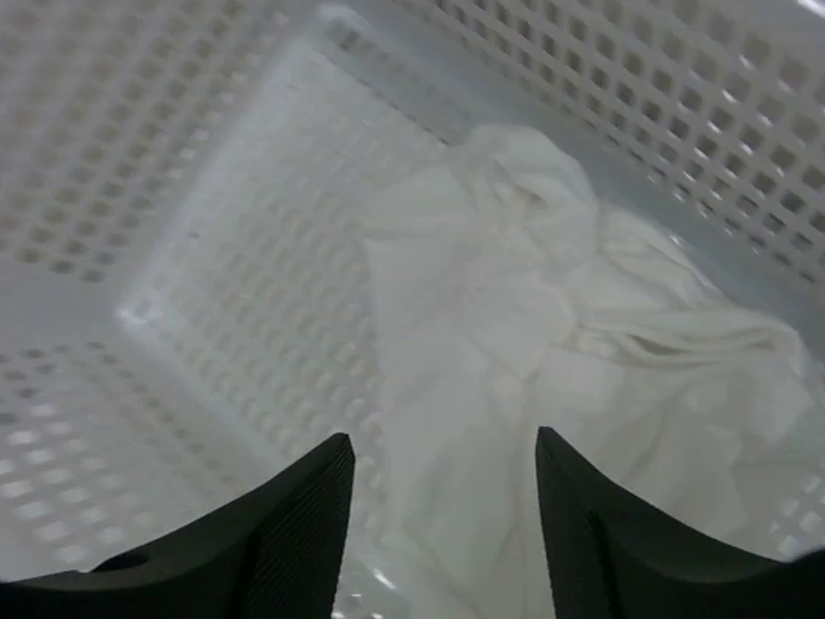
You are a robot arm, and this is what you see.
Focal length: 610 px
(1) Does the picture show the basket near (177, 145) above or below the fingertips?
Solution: Above
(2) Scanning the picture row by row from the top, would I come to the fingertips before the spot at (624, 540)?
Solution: Yes
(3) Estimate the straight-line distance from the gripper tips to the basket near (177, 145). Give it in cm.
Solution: Roughly 19.5 centimetres
